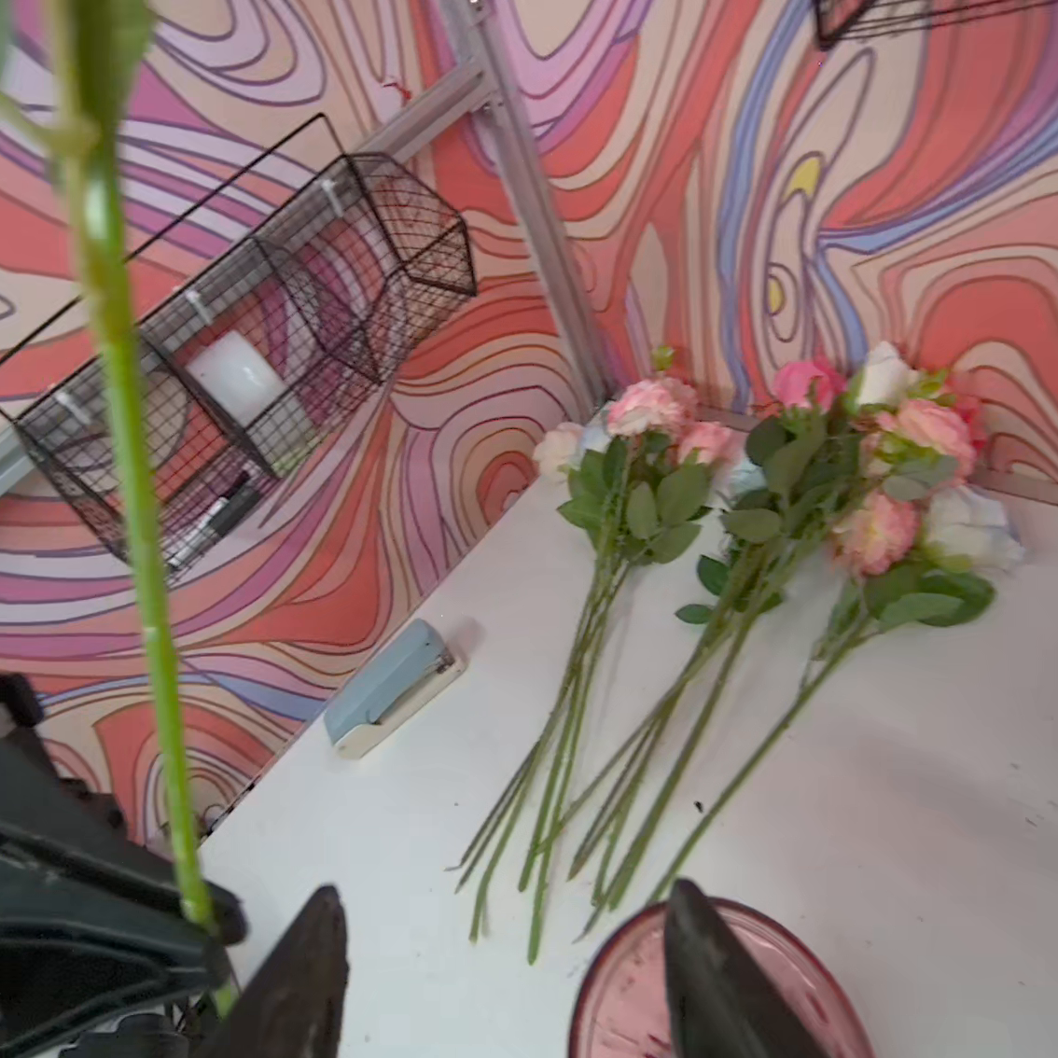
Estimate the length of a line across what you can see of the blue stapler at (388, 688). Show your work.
Real size ≈ 14.2 cm
Edge pixels: (331, 739), (443, 641)
Apparent size = √((443 − 331)² + (739 − 641)²) = 149 px
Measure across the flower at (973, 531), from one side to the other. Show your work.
Real size ≈ 5.6 cm
Edge pixels: (973, 489), (973, 568)
Apparent size = 568 − 489 = 79 px
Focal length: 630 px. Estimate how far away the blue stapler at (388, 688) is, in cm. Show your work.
Depth = focal length × real size / apparent size = 630 × 14.2 / 149 = 60.0 cm
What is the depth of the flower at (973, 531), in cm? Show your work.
Depth = focal length × real size / apparent size = 630 × 5.6 / 79 = 44.7 cm
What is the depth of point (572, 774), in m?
0.53
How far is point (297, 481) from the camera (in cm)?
67.3
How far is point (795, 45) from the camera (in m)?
0.47
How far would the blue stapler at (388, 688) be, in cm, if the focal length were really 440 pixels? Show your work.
Depth = focal length × real size / apparent size = 440 × 14.2 / 149 = 41.9 cm
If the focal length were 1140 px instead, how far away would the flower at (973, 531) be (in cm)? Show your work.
Depth = focal length × real size / apparent size = 1140 × 5.6 / 79 = 80.8 cm
